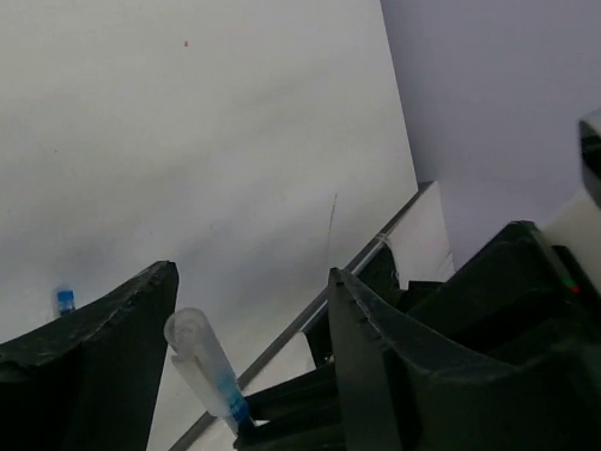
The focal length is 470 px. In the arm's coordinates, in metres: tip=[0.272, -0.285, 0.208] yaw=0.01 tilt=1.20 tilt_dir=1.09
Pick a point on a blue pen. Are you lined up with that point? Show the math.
Blue pen: at (200, 361)
Spot straight below the gripper: (7, 267)
Error right in the image ≈ -0.010 m (measured in the arm's xy plane; from this camera angle, the point appears right of the landing spot)
Error up in the image ≈ -0.027 m
Image right, in the arm's axes = (cos(yaw), sin(yaw)) = (cos(0.01), sin(0.01)) = (1.000, 0.010)
Image up, in the arm's axes = (-sin(yaw), cos(yaw)) = (-0.010, 1.000)
Move = error right × image right + error up × image up = -0.010 × (1.000, 0.010) + (-0.027) × (-0.010, 1.000) = (-0.010, -0.027) m
New position = tip + move = (0.272, -0.285) + (-0.010, -0.027) = (0.262, -0.312) m
Distance to move = √((-0.010)² + (-0.027)²) = 0.029 m
Lined up (within 0.02 m)? 0.029 ≥ 0.02, so no
